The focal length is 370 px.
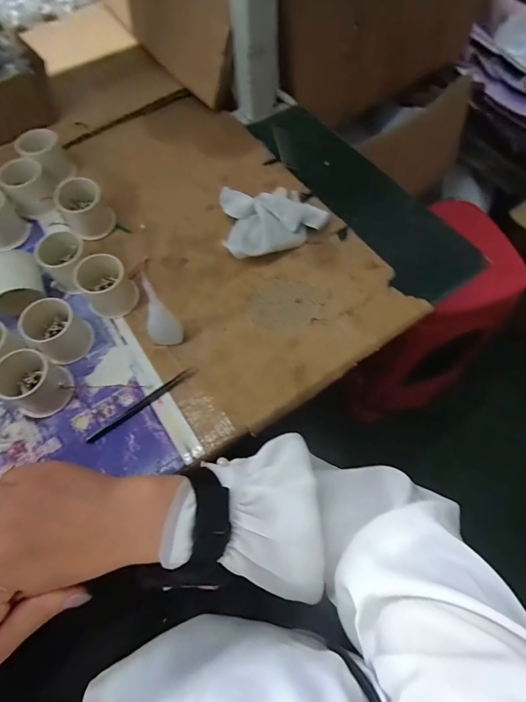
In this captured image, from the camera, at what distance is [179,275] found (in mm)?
455

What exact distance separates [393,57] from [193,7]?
34.1cm

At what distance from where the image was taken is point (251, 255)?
1.464ft

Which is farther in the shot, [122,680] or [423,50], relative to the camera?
[423,50]

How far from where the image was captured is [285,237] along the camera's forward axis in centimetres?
45.6

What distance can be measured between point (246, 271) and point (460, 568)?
358 mm

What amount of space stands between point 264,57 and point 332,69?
0.496ft

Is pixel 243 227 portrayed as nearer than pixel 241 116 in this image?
Yes

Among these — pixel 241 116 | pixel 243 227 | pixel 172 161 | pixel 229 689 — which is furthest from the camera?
pixel 241 116

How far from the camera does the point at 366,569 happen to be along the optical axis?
0.24 meters

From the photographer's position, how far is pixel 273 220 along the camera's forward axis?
0.45m

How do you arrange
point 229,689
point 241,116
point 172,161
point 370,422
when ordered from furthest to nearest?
point 370,422, point 241,116, point 172,161, point 229,689

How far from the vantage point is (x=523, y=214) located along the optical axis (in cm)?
81.6

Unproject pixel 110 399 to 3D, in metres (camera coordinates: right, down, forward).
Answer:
(-0.159, 0.051, 0.388)

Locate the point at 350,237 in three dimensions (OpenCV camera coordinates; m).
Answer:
(0.113, -0.146, 0.479)

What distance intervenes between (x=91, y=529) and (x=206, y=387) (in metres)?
0.18

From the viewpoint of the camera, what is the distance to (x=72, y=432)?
0.37m

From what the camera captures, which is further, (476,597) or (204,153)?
(204,153)

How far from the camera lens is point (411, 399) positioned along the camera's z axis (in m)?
1.00

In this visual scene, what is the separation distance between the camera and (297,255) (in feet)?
1.56

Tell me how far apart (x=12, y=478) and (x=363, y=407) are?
87.4cm

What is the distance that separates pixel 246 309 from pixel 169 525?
0.835ft

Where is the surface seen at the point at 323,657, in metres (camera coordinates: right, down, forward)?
(0.037, 0.186, 0.226)
